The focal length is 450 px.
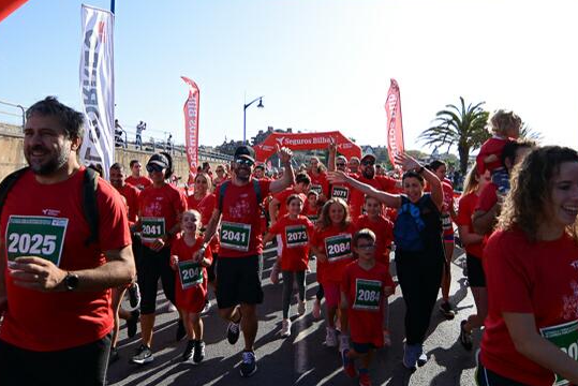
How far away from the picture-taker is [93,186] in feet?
7.93

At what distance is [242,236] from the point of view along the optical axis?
16.0ft

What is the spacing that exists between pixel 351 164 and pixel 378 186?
3436 millimetres

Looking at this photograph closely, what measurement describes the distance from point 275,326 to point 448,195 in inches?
147

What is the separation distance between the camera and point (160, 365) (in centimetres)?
479

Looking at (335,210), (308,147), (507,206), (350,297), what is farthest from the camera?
(308,147)

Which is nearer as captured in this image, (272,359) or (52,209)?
(52,209)

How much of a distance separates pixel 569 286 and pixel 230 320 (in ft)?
12.0

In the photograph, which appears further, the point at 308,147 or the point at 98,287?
the point at 308,147

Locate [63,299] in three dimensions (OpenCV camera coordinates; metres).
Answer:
(-1.17, 0.55, 2.35)

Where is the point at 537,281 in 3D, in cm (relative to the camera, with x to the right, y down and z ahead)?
(106, 37, 195)

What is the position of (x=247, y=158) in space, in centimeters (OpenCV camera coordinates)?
(-46, -39, 492)

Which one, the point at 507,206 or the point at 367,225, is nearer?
the point at 507,206

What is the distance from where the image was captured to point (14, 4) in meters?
5.00

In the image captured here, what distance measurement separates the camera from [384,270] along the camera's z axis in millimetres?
4661

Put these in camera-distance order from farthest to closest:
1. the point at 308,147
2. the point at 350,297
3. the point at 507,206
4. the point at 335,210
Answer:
1. the point at 308,147
2. the point at 335,210
3. the point at 350,297
4. the point at 507,206

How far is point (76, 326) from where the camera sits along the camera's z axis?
236 centimetres

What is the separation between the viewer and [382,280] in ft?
15.0

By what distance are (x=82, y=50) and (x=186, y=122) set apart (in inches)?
334

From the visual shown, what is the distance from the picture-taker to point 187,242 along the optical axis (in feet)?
17.3

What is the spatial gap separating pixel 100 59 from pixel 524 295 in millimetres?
5652

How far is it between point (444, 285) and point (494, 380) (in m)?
4.50

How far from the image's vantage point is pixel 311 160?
11346mm
